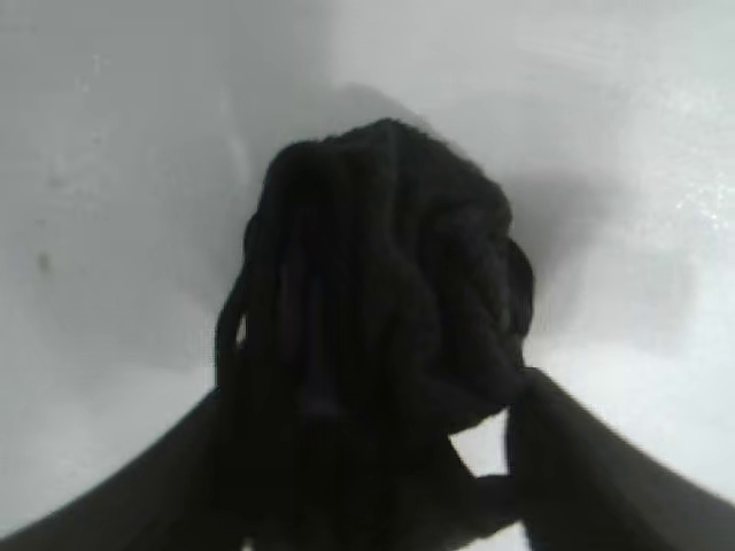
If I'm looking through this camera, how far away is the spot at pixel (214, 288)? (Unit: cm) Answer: 15.2 cm.
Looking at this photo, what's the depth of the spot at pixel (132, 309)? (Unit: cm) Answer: 15.8 cm.
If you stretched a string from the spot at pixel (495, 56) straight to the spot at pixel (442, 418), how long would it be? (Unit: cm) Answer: 7.9 cm.
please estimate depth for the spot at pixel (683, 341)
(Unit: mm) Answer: 143 mm.
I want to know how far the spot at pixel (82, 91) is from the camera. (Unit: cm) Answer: 14.1 cm.
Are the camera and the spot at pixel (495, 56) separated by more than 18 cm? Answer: No.
